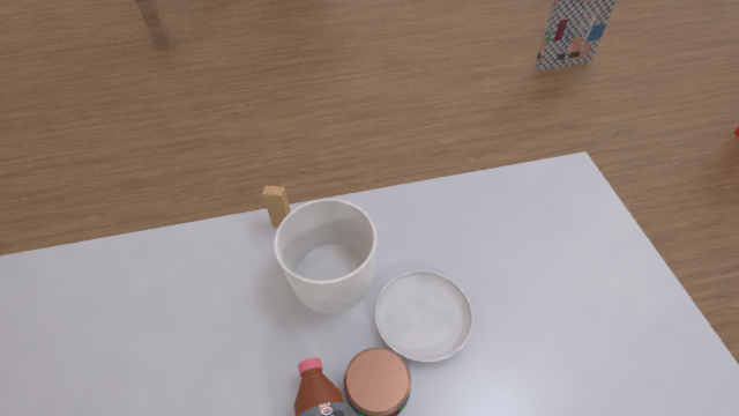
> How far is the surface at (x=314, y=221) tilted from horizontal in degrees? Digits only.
85
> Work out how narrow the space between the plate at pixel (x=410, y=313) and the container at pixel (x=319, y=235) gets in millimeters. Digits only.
19
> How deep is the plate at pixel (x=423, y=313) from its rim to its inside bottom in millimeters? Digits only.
13
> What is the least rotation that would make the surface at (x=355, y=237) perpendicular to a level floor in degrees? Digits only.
6
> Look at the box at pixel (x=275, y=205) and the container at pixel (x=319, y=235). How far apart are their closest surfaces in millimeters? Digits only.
50
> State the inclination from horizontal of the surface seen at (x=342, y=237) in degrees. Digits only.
83
